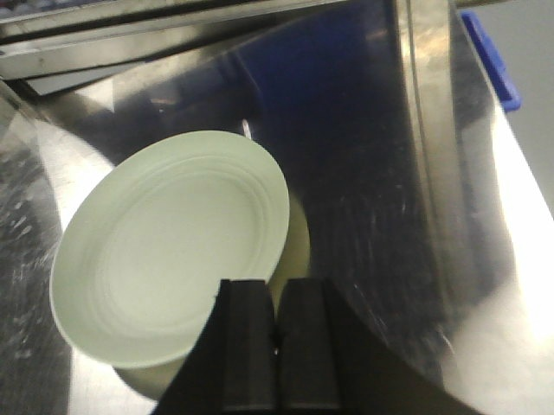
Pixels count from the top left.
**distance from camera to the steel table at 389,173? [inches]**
Depth: 14.0 in.

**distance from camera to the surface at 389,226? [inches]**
Depth: 12.9 in.

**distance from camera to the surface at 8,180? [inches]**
Depth: 20.9 in.

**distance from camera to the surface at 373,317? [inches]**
Depth: 11.4 in.

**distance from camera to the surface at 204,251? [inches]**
Depth: 14.2 in.

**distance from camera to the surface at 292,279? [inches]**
Depth: 4.4 in.

